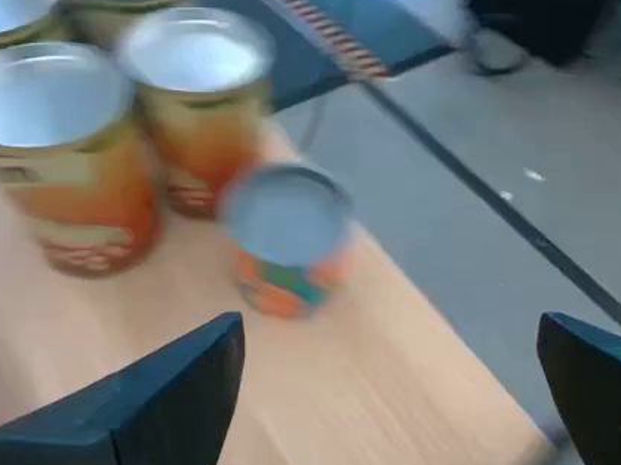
Depth estimate for the spot at (460, 123), please. Roughly is fine. 1.9 m.
How far into the scene is the spot at (592, 248), counting from the camera? Roughly is fine. 1.5 m.
What's the depth of the spot at (394, 231) in this frame? Roughly is fine. 1.5 m.
What depth does the camera see the spot at (346, 57) at? Roughly is fine. 2.1 m.
In the actual world, the spot at (394, 231) is how far from the spot at (592, 248)? Roughly is fine. 0.7 m.
